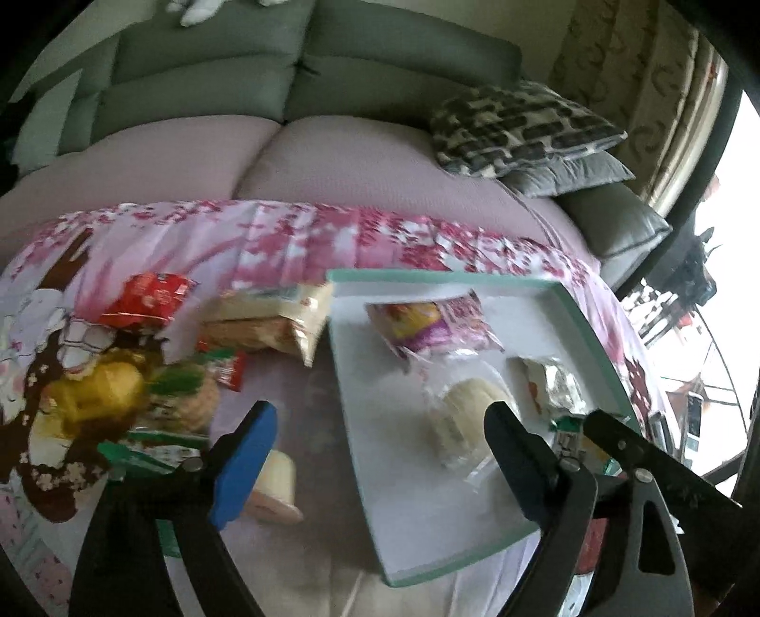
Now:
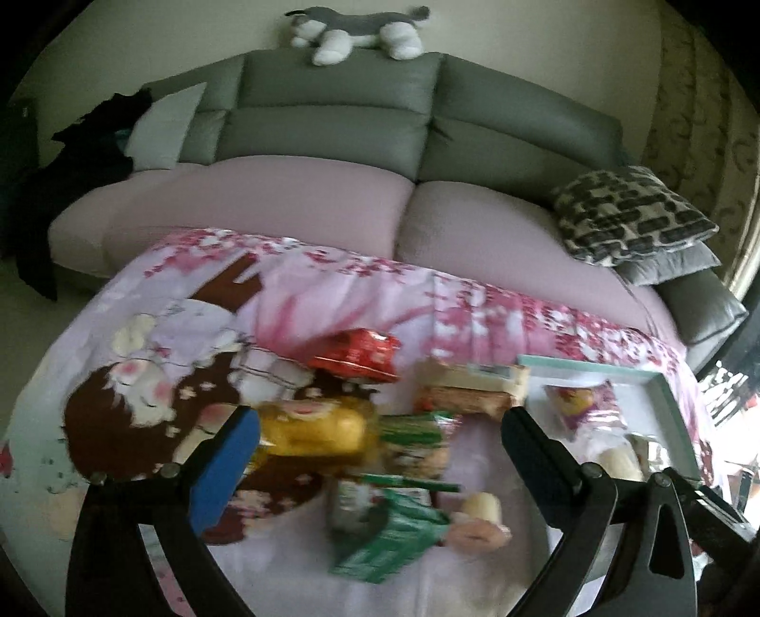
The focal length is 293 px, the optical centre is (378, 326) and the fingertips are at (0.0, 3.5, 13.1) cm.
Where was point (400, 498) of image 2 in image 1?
[138, 456]
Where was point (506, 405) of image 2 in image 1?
[288, 332]
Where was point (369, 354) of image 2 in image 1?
[139, 299]
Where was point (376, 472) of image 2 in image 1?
[145, 429]
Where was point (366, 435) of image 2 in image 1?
[143, 389]
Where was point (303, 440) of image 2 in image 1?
[85, 402]
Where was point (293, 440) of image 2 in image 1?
[79, 403]
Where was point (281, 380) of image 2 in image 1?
[91, 347]
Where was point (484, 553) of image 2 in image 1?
[285, 525]
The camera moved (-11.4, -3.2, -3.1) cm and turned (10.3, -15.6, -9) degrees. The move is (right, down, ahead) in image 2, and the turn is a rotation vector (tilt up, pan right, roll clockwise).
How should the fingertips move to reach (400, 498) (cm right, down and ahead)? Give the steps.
Same point in image 1: (138, 456)
Lens distortion: too large to triangulate
Depth by eye: about 14.0 cm
Right of the camera: about 1.2 cm
Down from the camera: about 9.4 cm
Offset = (right, down, depth) - fingertips = (1.2, 9.4, 14.0) - (0.0, 3.5, 13.1) = (1.2, 5.9, 0.9) cm
If I closed now, would that point be between the fingertips? no
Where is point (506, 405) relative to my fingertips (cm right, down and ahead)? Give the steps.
Same point in image 1: (288, 332)
Lens distortion: too large to triangulate
Depth by eye: about 21.6 cm
Right of the camera: about 10.4 cm
Down from the camera: about 6.4 cm
Offset = (right, down, depth) - fingertips = (10.4, 6.4, 21.6) - (0.0, 3.5, 13.1) = (10.4, 2.9, 8.5) cm
If I closed now, would that point be between the fingertips? no
